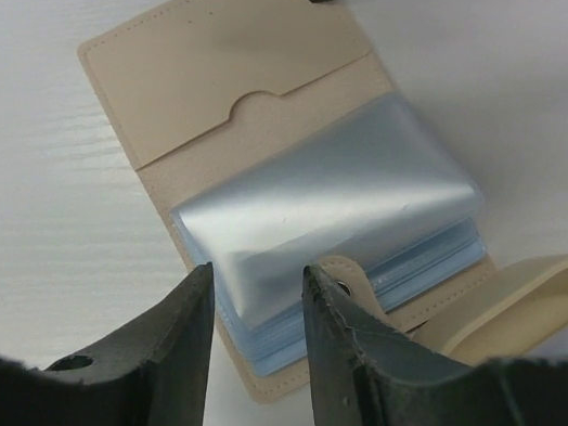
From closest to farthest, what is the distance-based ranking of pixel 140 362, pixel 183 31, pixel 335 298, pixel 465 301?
pixel 140 362
pixel 335 298
pixel 465 301
pixel 183 31

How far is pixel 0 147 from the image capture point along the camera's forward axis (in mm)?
189

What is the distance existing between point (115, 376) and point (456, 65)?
0.580 ft

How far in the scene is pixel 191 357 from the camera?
10.0 cm

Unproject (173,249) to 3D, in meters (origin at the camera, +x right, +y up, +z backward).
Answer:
(-0.043, -0.015, -0.183)

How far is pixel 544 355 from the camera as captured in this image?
16.8 centimetres

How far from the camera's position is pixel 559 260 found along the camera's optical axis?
15.3 centimetres

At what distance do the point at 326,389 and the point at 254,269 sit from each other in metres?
0.08

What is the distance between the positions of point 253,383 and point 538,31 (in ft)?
0.58

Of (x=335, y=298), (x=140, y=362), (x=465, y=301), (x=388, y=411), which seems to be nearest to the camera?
(x=388, y=411)

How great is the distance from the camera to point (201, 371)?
0.12 metres

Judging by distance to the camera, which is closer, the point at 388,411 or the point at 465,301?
the point at 388,411

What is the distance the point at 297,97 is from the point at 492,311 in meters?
0.11

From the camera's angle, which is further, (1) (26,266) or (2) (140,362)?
(1) (26,266)

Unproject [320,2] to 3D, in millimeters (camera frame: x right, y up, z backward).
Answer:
(15, 85, -192)

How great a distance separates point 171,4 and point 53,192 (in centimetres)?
9.2

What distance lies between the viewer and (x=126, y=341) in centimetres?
8.4

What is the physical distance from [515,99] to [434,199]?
0.05 metres

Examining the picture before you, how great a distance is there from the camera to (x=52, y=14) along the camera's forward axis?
0.640 ft

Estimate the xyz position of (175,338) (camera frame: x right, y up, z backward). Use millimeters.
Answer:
(-20, -23, -86)

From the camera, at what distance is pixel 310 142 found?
18.5 centimetres

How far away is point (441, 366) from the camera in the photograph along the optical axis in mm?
71
